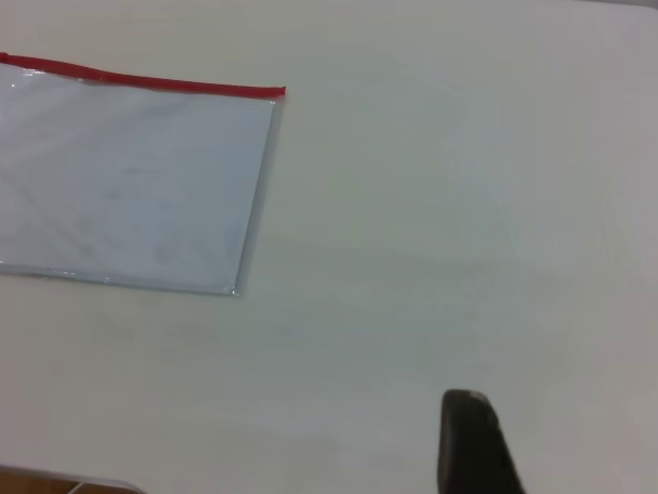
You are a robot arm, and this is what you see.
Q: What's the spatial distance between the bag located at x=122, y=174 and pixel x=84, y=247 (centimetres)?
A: 7.8 centimetres
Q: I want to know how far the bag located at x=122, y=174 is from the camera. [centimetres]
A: 59.1 centimetres
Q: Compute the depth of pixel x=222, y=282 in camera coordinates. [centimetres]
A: 53.4 centimetres
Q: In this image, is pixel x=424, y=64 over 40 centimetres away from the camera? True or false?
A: true
